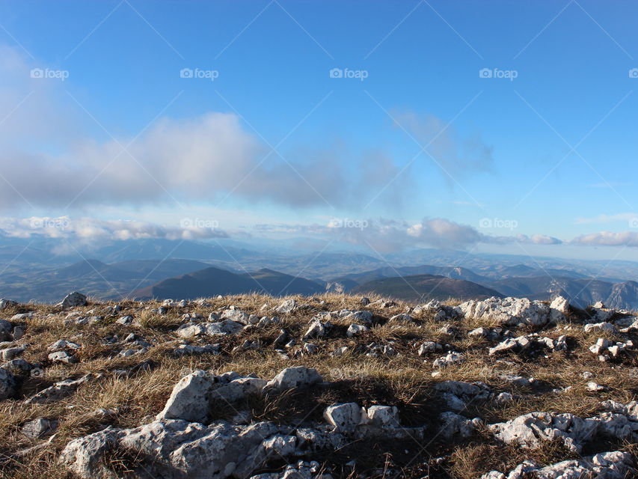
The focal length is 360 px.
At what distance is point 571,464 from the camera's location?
4.74m

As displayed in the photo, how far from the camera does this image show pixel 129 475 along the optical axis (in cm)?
461

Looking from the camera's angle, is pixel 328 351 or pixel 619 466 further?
pixel 328 351

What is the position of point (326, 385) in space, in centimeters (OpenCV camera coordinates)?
(15, 268, 652)

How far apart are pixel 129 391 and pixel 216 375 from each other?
143 cm

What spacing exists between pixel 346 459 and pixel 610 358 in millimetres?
7798

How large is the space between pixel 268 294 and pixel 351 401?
38.9ft

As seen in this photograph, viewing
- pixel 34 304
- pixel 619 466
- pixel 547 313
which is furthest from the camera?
pixel 34 304

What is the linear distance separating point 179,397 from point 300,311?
7.68 m

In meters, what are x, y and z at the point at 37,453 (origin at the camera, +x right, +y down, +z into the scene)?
(-3.86, 2.95, 5.08)

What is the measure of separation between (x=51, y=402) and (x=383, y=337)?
775 cm

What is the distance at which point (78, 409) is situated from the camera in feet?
20.0

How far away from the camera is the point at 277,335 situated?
10918 mm

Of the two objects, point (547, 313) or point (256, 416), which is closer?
point (256, 416)

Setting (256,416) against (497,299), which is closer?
(256,416)

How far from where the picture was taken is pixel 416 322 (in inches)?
472

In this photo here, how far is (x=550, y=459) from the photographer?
4.90 metres

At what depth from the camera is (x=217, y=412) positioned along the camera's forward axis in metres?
5.75

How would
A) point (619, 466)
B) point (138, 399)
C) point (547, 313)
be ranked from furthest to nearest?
point (547, 313), point (138, 399), point (619, 466)

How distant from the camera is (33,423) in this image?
18.8 feet

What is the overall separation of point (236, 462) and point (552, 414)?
496 cm

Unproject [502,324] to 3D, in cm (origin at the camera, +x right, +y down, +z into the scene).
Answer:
(600, 279, 1139)

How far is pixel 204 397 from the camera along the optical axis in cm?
583
